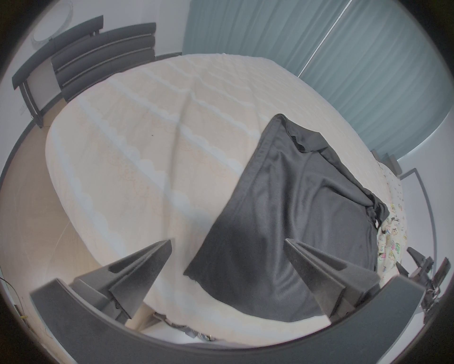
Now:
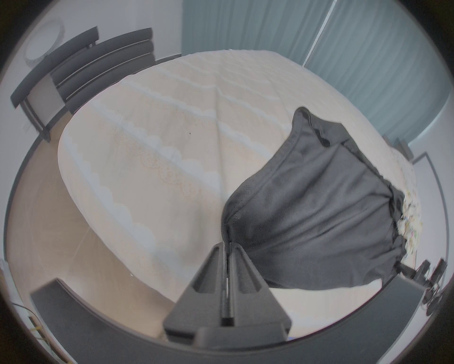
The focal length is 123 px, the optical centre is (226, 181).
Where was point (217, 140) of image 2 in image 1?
[175, 143]
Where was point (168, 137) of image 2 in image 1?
[133, 138]
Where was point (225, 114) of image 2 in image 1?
[191, 118]
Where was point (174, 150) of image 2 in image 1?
[135, 150]
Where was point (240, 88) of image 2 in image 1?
[216, 93]
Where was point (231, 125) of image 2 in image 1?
[192, 129]
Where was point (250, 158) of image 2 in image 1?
[203, 162]
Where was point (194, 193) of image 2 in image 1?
[143, 190]
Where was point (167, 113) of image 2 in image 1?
[138, 115]
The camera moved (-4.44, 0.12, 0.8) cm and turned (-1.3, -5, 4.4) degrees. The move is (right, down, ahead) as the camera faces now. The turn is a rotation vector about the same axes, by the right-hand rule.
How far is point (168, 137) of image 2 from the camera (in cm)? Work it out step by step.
Same point in image 1: (133, 138)
Lens distortion: too large to triangulate
Estimated depth: about 12.9 cm
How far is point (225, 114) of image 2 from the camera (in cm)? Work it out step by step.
Same point in image 1: (191, 118)
Lens distortion: too large to triangulate
Estimated depth: about 16.4 cm
